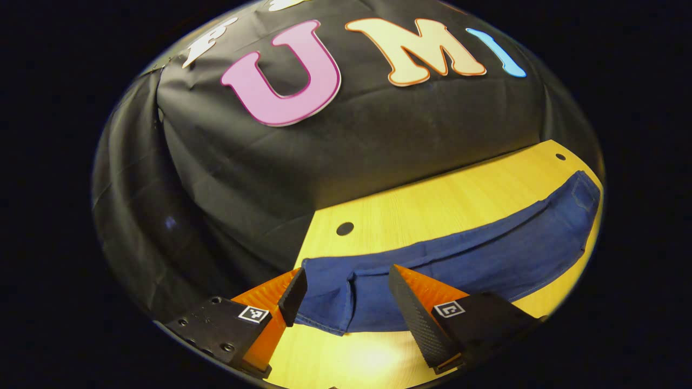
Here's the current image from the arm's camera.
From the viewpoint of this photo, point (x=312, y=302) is 30.0 centimetres away.
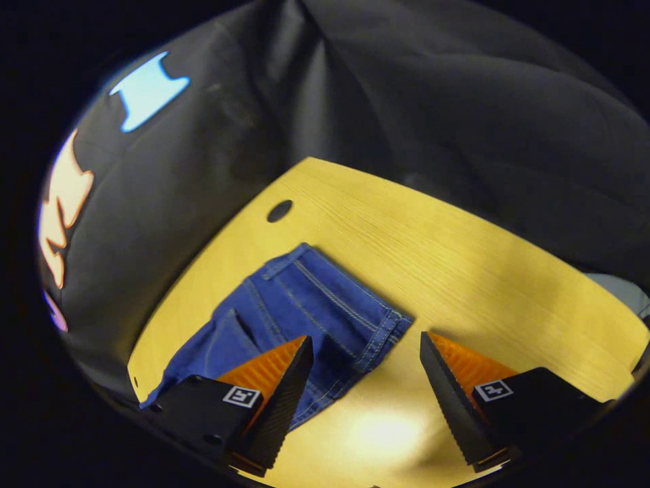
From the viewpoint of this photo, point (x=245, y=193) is 48.0 centimetres away.
